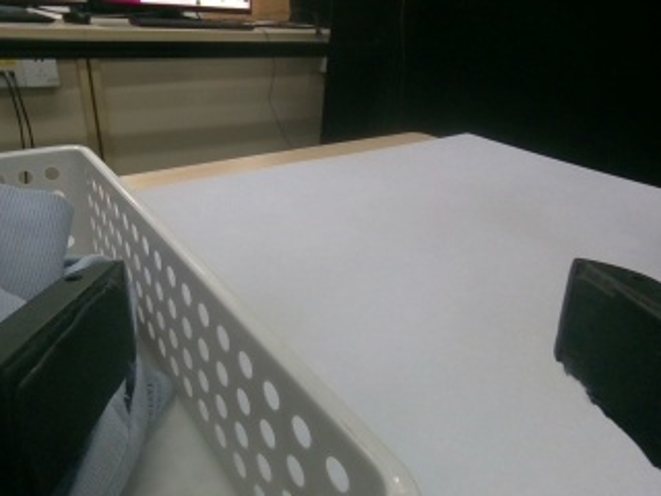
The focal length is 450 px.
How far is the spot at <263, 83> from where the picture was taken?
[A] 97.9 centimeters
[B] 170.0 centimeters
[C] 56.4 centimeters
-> B
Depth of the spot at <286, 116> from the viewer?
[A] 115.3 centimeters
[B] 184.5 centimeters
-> B
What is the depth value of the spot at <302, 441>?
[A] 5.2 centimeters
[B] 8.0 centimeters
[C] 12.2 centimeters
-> C
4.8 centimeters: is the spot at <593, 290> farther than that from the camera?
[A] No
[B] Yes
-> B
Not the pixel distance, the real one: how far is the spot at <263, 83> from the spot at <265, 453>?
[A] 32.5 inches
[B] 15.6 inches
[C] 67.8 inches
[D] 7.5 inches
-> C
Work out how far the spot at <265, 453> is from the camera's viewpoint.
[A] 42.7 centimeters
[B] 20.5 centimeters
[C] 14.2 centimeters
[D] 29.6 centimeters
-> C
